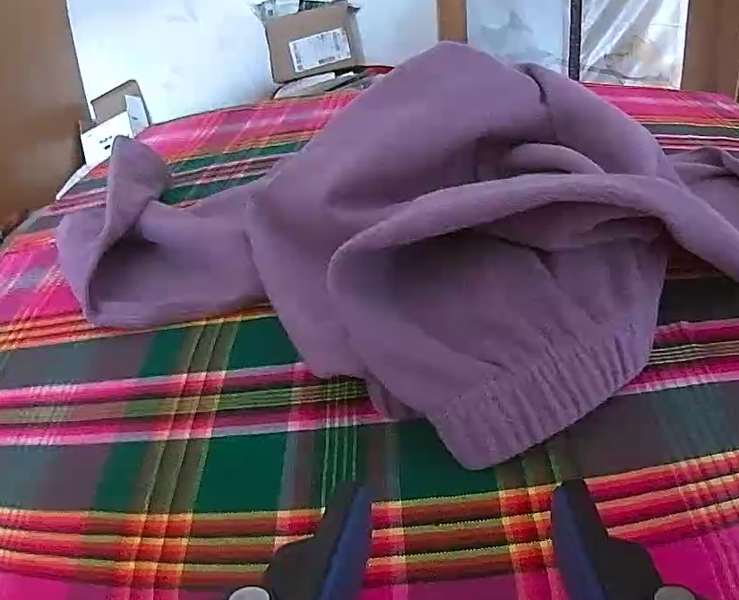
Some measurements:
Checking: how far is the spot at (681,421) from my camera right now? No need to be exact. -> 19 centimeters
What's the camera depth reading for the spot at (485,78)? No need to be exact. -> 29 centimeters
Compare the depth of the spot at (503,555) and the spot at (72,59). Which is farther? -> the spot at (72,59)
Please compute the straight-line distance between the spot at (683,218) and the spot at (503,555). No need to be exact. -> 14 centimeters
